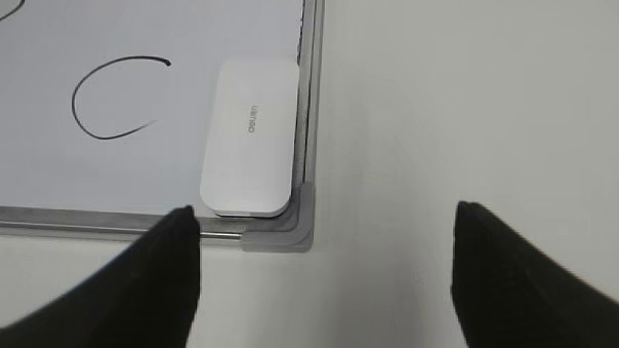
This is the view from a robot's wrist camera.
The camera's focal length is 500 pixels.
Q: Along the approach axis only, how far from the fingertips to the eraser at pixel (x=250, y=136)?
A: Looking down the gripper's axis, the fingertips are behind the eraser at pixel (x=250, y=136) by 0.225 m.
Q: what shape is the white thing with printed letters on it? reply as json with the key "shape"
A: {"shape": "rounded rectangle"}
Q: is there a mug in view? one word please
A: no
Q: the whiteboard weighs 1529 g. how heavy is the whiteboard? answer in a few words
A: 1529 g
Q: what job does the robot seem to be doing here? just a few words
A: wiping marks off a whiteboard
